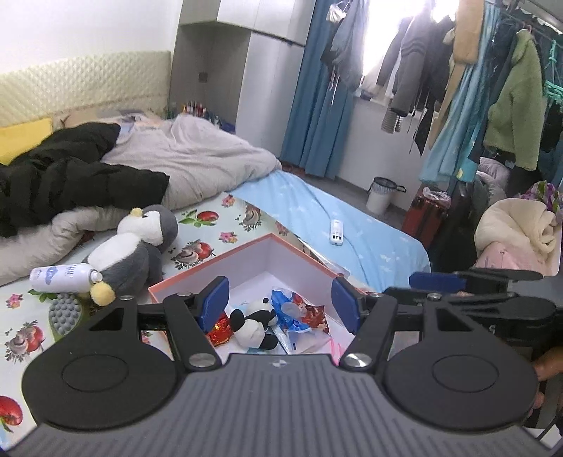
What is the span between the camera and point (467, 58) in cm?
85.1

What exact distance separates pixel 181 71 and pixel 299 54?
1.110m

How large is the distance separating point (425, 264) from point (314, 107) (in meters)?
1.980

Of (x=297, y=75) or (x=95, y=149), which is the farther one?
(x=297, y=75)

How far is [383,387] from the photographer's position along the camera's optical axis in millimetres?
49

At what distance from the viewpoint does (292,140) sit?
103.73 inches

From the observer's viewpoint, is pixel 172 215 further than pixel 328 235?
No

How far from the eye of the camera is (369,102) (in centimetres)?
216.0

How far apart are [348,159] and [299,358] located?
265.2 cm

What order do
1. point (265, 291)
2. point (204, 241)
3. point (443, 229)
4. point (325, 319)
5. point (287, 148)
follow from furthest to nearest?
point (287, 148), point (443, 229), point (204, 241), point (265, 291), point (325, 319)

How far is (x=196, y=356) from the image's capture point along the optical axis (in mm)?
61

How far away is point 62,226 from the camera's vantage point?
19.62 inches

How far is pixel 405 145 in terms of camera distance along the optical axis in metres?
2.120

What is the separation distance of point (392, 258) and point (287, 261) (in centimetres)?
39.1

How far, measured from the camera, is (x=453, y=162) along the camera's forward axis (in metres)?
1.164

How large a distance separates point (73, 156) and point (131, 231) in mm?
365

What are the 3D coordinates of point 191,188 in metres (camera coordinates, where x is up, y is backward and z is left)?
(0.107, -0.816, 0.289)

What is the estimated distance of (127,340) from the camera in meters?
0.062

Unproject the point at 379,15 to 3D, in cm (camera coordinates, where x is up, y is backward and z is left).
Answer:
(149.2, -138.1, -71.4)

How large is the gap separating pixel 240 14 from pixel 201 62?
24.48 inches

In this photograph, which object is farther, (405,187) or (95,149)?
(405,187)

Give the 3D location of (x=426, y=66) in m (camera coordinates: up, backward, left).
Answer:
(0.780, -1.015, -0.735)

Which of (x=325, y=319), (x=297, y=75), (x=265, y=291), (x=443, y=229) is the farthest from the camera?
(x=297, y=75)
